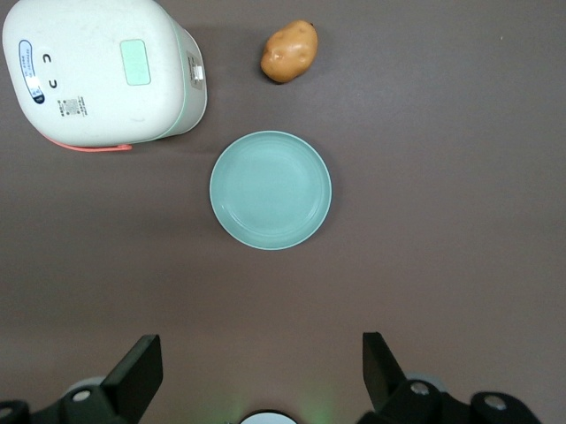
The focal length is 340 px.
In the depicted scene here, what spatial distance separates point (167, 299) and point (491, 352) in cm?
62.7

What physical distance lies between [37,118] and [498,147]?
646mm

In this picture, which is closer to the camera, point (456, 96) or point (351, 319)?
point (456, 96)

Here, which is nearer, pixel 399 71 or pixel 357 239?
pixel 399 71

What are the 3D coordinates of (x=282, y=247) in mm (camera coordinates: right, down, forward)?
(-8, 60, 581)

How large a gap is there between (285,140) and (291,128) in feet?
0.084

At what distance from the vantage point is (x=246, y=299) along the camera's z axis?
0.630m

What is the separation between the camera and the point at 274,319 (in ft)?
2.100

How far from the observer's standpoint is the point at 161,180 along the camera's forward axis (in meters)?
0.575

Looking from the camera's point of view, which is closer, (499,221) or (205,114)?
(205,114)

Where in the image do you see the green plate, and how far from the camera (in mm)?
[271, 190], 567 mm

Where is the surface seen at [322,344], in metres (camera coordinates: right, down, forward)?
(0.068, 0.255, 0.653)

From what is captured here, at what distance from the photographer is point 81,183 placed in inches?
22.81

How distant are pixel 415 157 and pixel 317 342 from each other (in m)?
0.384

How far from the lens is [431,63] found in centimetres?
51.9

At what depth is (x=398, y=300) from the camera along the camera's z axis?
0.626m

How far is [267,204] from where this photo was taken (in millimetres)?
574

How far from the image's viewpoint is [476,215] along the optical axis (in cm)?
58.1
